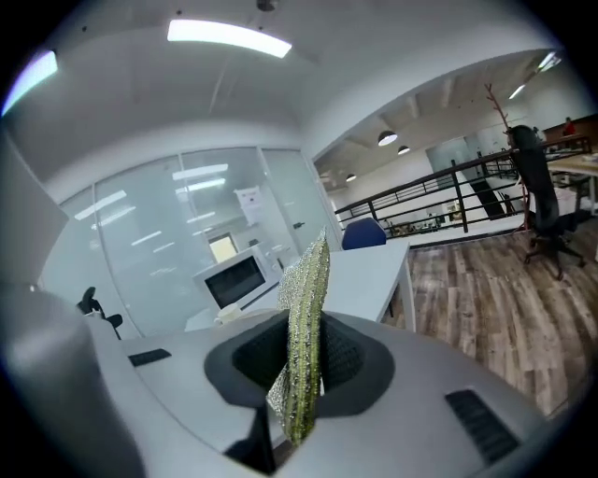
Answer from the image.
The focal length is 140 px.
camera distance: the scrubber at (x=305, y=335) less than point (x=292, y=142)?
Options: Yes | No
Yes
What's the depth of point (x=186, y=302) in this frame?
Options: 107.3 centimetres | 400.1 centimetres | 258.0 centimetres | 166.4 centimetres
107.3 centimetres
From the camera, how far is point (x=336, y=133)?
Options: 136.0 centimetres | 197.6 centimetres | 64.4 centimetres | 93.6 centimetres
197.6 centimetres
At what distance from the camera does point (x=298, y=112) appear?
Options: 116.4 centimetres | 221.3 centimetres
221.3 centimetres
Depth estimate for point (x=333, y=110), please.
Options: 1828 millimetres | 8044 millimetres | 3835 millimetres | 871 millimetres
1828 millimetres
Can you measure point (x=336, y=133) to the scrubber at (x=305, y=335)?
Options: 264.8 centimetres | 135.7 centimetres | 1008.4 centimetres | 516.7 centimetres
264.8 centimetres
